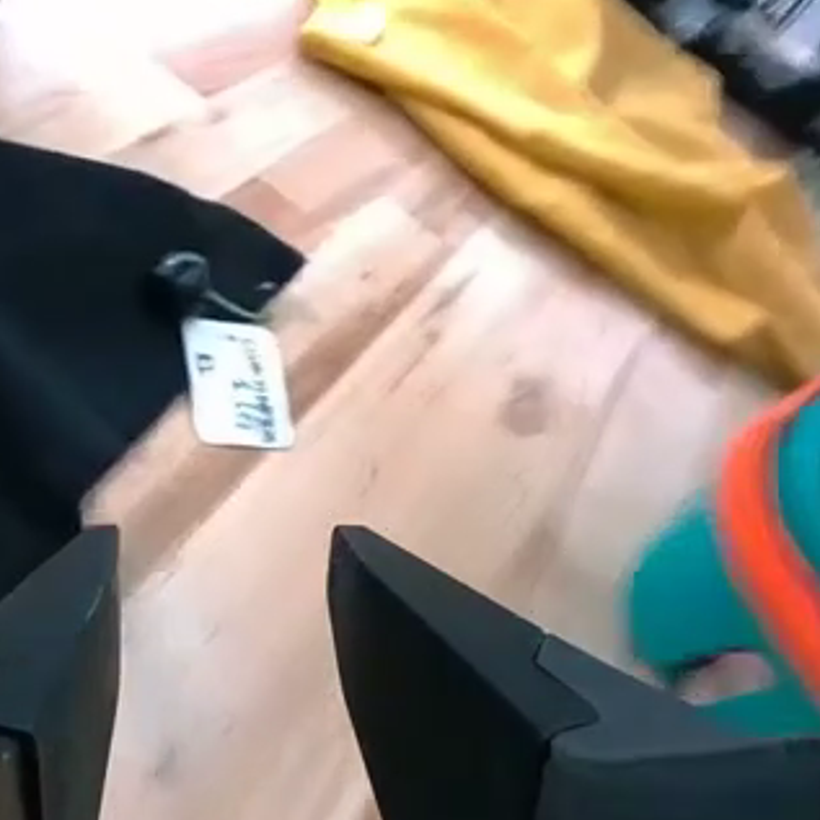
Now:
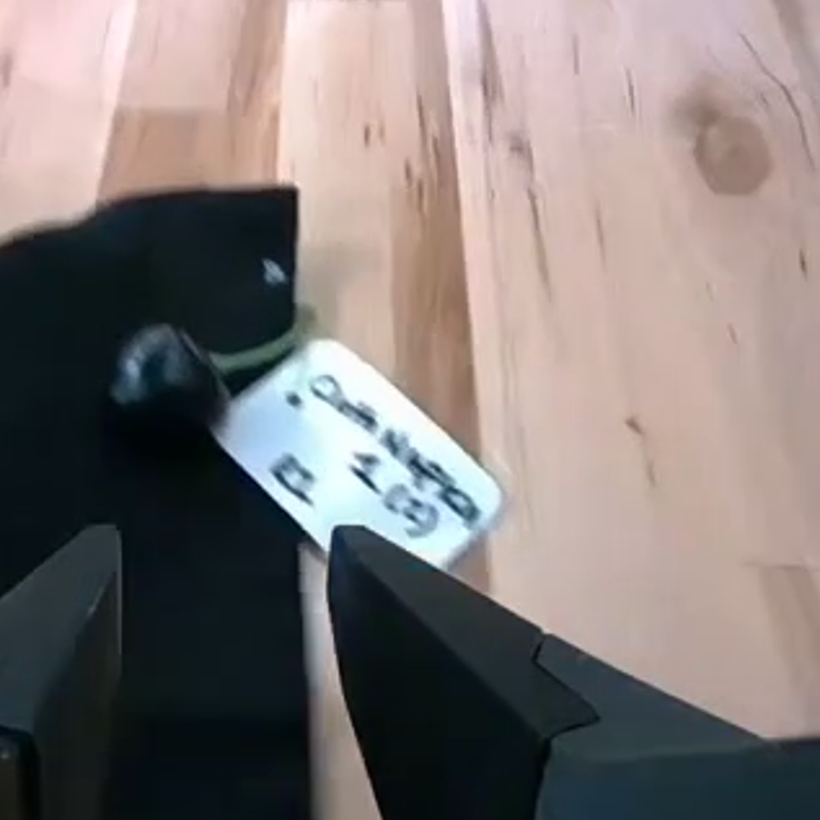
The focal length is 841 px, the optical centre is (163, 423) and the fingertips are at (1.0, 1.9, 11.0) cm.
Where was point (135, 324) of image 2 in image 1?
[187, 254]
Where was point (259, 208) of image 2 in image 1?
[284, 258]
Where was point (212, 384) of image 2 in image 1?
[199, 299]
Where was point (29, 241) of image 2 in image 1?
[168, 189]
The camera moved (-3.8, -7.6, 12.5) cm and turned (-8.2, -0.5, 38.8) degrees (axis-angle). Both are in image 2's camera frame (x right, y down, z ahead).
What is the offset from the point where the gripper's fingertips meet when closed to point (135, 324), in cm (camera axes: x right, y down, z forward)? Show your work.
Same point in image 1: (187, 254)
Lens distortion: small
With the camera's turn undone = (187, 254) rotated by (8.2, 0.5, -38.8) degrees = (39, 155)
Disparity in y = 155 - 324 = -169 px
Pixels from centre = 155 - 423 = -268 px
Depth = (focal length * move down - pixels from centre * move ahead) / disparity = (841 * (-7.6) - (-268) * 12.5) / (-169) = (-6391.6 - (-3350)) / (-169) = -3041.6 / (-169) = 18.0 cm
Right of the camera = (x - centre x) * depth / focal length = (135 - 163) * 18.0 / 841 = -0.6 cm
Down from the camera = (y - centre y) * depth / focal length = (324 - 423) * 18.0 / 841 = -2.1 cm
Offset = (right, down, depth) - fingertips = (-0.6, -2.1, 18.0) - (1.0, 1.9, 11.0) = (-1.6, -4.0, 7.0) cm
If I closed now, would that point be between the fingertips? no
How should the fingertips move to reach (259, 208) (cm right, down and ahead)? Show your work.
Same point in image 1: (284, 258)
Lens distortion: small
With the camera's turn undone = (284, 258) rotated by (8.2, 0.5, -38.8) degrees = (120, 93)
Disparity in x = 120 - 259 = -139 px
Pixels from centre = 120 - 163 = -43 px
Depth = (focal length * move right - pixels from centre * move ahead) / disparity = (841 * (-3.8) - (-43) * 12.5) / (-139) = (-3195.8 - (-537.5)) / (-139) = -2658.3 / (-139) = 19.1 cm
Right of the camera = (x - centre x) * depth / focal length = (259 - 163) * 19.1 / 841 = 2.2 cm
Down from the camera = (y - centre y) * depth / focal length = (208 - 423) * 19.1 / 841 = -4.9 cm
Offset = (right, down, depth) - fingertips = (2.2, -4.9, 19.1) - (1.0, 1.9, 11.0) = (1.2, -6.8, 8.1) cm
If I closed now, would that point be between the fingertips? no
